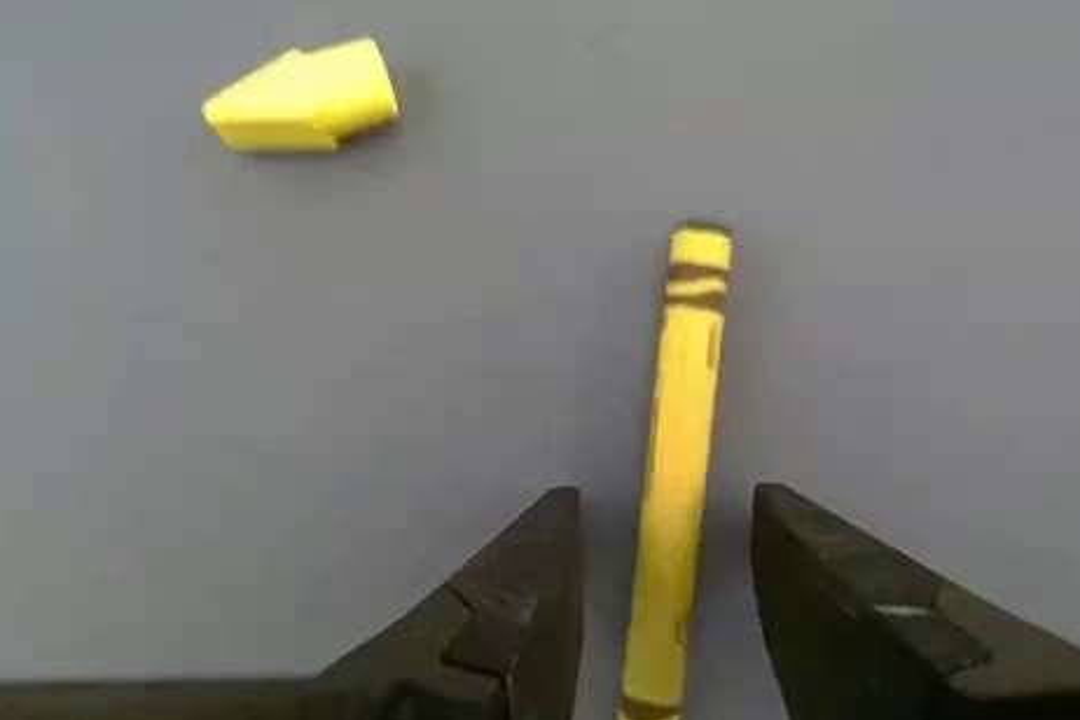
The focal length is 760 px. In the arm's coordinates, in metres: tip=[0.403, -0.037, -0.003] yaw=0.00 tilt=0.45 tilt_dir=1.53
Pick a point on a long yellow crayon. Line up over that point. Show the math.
Long yellow crayon: at (686, 384)
Spot straight below the gripper: (666, 533)
Gap right in the picture ~ 0.003 m
Gap up in the picture ~ 0.021 m
Picture right, in the arm's axes = (cos(yaw), sin(yaw)) = (cos(0.00), sin(0.00)) = (1.000, 0.000)
Picture up, in the arm's axes = (-sin(yaw), cos(yaw)) = (0.000, 1.000)
Move = gap right * picture right + gap up * picture up = 0.003 * (1.000, 0.000) + 0.021 * (0.000, 1.000) = (0.003, 0.021) m
Goal = tip + move = (0.403, -0.037) + (0.003, 0.021) = (0.406, -0.016) m
Length of the move = sqrt(0.003**2 + 0.021**2) = 0.021 m
Lined up already (within 0.02 m)? 0.021 >= 0.02, so no
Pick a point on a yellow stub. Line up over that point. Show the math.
Yellow stub: at (302, 97)
Spot straight below the gripper: (666, 533)
Gap right in the picture ~ -0.050 m
Gap up in the picture ~ 0.060 m
Picture right, in the arm's axes = (cos(yaw), sin(yaw)) = (cos(0.00), sin(0.00)) = (1.000, 0.000)
Picture up, in the arm's axes = (-sin(yaw), cos(yaw)) = (0.000, 1.000)
Move = gap right * picture right + gap up * picture up = -0.050 * (1.000, 0.000) + 0.060 * (0.000, 1.000) = (-0.050, 0.060) m
Goal = tip + move = (0.403, -0.037) + (-0.050, 0.060) = (0.353, 0.023) m
Length of the move = sqrt((-0.050)**2 + 0.060**2) = 0.078 m
Lined up already (within 0.02 m)? 0.078 >= 0.02, so no
